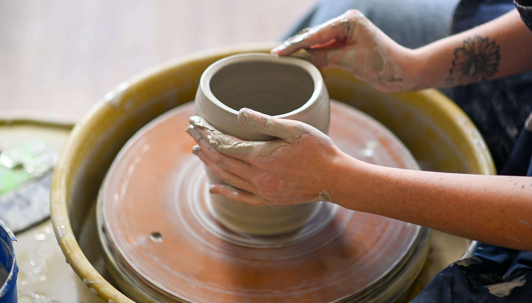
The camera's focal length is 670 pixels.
Q: how far away is pixel [146, 156] from pixel [211, 220]
(Unit: cm) Tell me briefly.
A: About 12.3 centimeters.
Q: Range to the pot rim at [265, 59] (cm)? Tell me briefly.
A: It's roughly 69.4 centimeters from the lens.
Q: Estimate the real-world distance between the pot rim at [265, 59] and the clay pot at [271, 99]. (Unit: cm) Tell me briefly.
A: That's roughly 5.6 centimeters.
Q: Checking: how far is the clay pot at [271, 99] from my camera right now (cm)? Tell me briefly.
A: Its depth is about 73.5 centimeters.
Q: Are the camera and pixel [37, 188] separated by more than 140 centimeters? (yes/no)
A: no
Q: Distance of pixel [211, 220] from the lens (cm)? Tell me briefly.
A: 71.3 centimeters, roughly.
Q: What is the depth value of pixel [146, 156] (cm)? Tell me briefly.
A: It's about 77.8 centimeters away.
Q: what depth is pixel [90, 230] at
(Unit: cm) Tell me briefly.
A: Maybe 76.3 centimeters.
